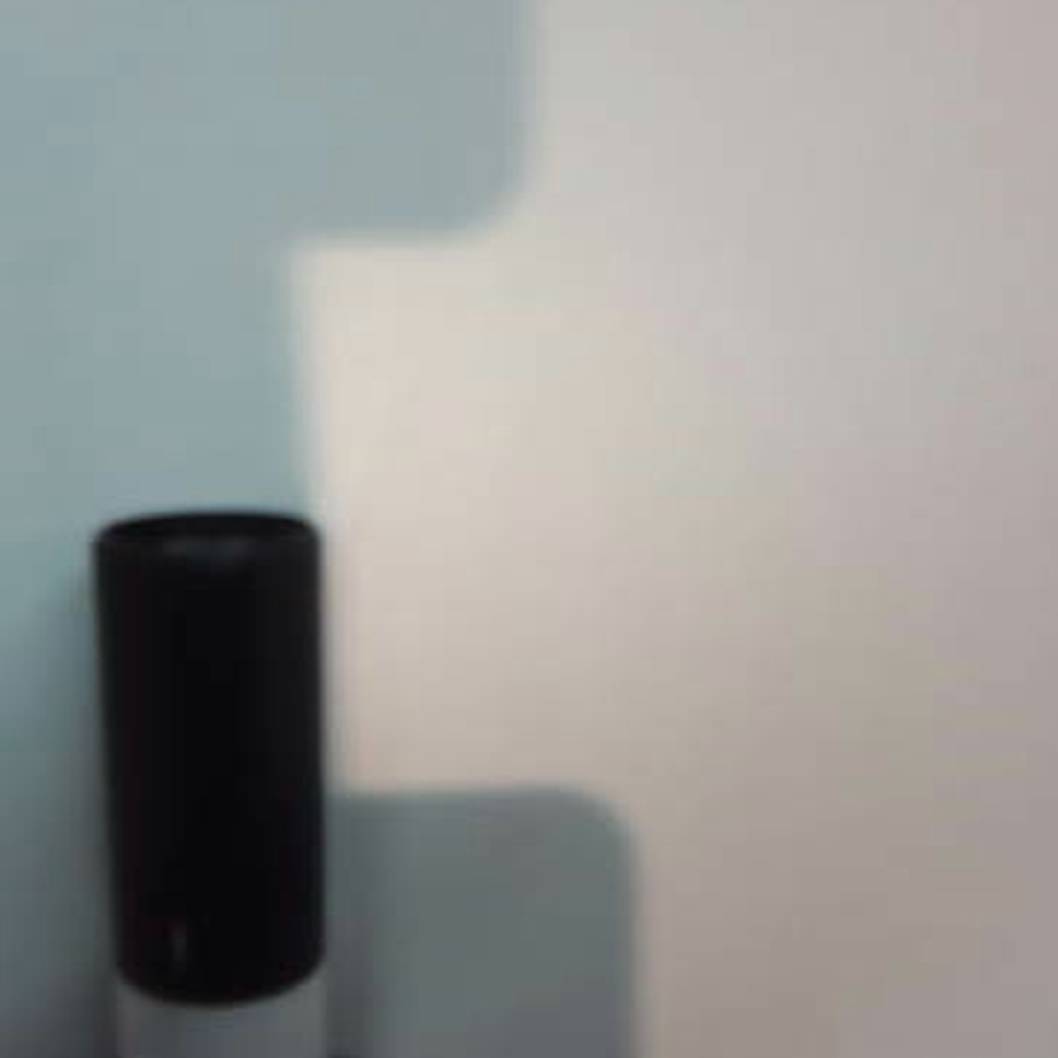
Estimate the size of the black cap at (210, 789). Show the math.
Physical size ≈ 3.2 cm
Opposite edges: (207, 513), (214, 1000)
Size in the image = √((214 - 207)² + (1000 - 513)²) = 487 px
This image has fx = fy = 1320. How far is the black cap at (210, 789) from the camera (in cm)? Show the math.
Distance = focal length · physical size / size in the image = 1320 · 3.2 / 487 = 8.7 cm
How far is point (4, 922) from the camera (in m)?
0.096
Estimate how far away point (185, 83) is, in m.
0.082
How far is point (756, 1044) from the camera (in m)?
0.102
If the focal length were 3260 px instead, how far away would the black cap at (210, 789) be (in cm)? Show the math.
Distance = focal length · physical size / size in the image = 3260 · 3.2 / 487 = 21.4 cm
